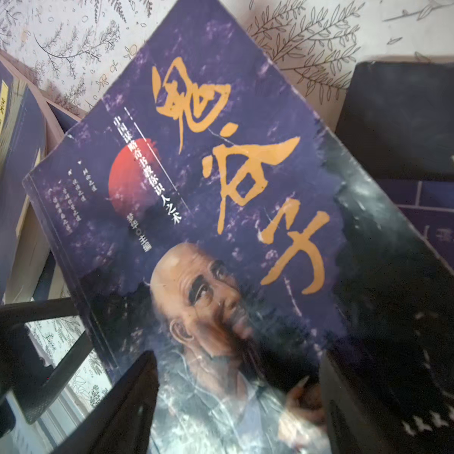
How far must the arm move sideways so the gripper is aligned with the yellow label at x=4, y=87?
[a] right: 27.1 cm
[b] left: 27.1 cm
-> b
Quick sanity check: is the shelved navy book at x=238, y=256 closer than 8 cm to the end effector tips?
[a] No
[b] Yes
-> b
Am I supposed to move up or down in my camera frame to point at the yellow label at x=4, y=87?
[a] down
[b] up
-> b
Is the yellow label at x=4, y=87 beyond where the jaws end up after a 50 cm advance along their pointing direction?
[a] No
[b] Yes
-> a
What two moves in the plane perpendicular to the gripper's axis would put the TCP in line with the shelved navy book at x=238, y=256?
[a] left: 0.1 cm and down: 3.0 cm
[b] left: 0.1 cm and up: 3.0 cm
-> b
